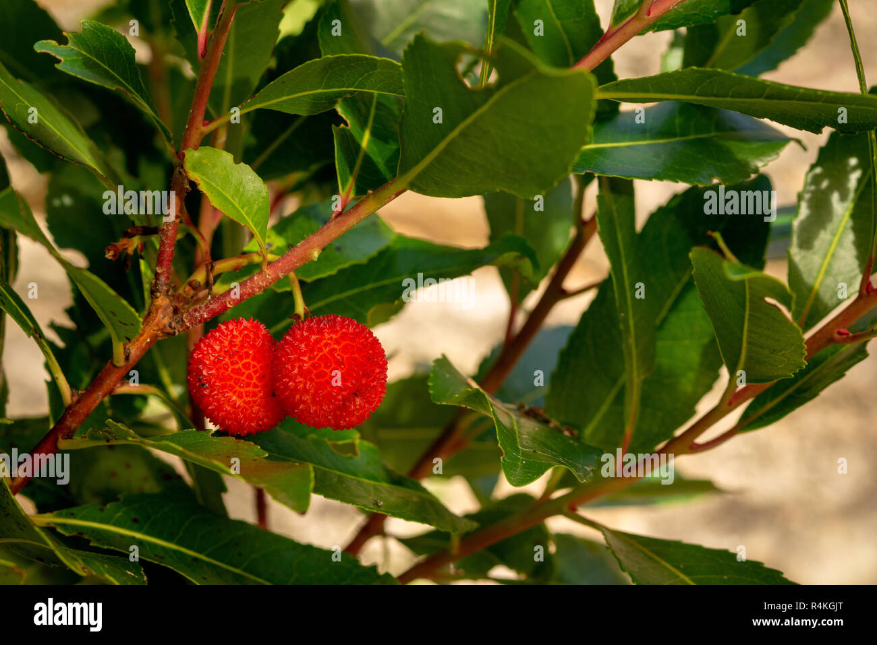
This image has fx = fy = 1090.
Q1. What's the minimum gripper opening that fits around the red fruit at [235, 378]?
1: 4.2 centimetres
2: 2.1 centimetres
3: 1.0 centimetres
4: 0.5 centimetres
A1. 2: 2.1 centimetres

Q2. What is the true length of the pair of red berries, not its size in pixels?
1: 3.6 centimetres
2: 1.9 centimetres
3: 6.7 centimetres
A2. 1: 3.6 centimetres

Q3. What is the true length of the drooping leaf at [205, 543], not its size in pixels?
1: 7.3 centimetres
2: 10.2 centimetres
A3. 1: 7.3 centimetres

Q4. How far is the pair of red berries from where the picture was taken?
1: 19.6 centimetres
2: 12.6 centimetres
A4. 1: 19.6 centimetres

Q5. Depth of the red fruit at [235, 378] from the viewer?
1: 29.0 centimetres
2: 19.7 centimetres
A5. 2: 19.7 centimetres

